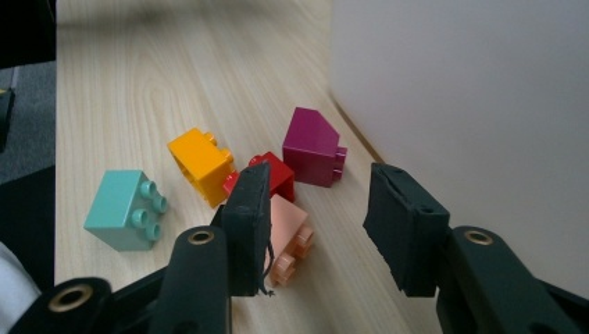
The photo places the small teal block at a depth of 14.2cm.
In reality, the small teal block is 3.2cm wide.
